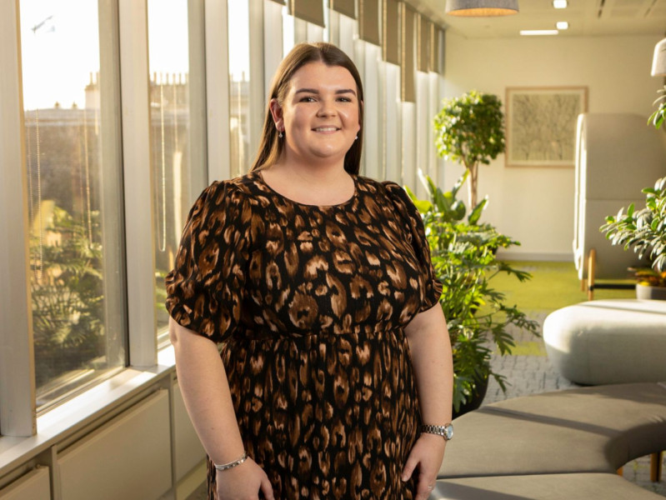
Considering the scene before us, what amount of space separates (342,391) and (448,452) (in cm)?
131

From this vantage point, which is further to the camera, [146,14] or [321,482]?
[146,14]

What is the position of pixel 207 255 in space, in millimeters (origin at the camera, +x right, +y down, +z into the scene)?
(-225, 10, 1446)

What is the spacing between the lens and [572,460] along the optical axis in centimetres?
260

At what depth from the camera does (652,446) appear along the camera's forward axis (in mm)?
2979

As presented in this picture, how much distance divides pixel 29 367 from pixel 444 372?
48.7 inches

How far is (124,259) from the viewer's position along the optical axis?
317cm

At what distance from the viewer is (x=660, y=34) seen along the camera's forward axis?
10.7m

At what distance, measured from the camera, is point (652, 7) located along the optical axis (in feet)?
28.5

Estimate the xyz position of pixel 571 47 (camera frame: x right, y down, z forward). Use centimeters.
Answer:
(324, -275, 1100)

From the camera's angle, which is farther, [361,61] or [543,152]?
[543,152]

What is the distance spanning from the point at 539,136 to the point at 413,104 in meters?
2.51

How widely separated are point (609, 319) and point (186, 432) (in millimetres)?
2719

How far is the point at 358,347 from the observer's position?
1511mm

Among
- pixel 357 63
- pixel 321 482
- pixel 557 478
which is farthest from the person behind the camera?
pixel 357 63

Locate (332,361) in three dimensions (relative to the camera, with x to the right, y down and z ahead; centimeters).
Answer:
(0, 21, 150)

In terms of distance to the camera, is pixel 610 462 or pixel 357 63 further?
pixel 357 63

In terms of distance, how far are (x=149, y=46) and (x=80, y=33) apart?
607 mm

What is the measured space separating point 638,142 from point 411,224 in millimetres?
6686

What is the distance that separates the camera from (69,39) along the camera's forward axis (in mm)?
2736

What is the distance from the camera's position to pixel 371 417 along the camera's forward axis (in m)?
1.53

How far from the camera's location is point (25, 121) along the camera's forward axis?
2.47m

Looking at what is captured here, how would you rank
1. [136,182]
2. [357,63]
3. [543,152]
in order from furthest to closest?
[543,152]
[357,63]
[136,182]
